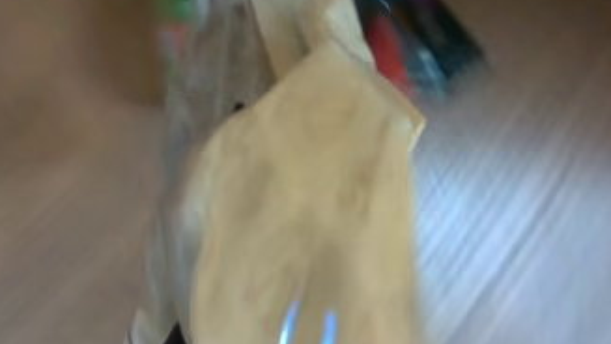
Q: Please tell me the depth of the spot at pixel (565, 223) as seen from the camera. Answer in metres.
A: About 0.461 metres
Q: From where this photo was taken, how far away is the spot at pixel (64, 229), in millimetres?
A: About 299 millimetres
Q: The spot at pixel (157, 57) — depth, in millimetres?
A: About 320 millimetres
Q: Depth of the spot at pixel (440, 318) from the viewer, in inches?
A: About 16.1 inches
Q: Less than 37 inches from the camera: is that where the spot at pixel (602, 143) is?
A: Yes
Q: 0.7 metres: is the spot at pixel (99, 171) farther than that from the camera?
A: No
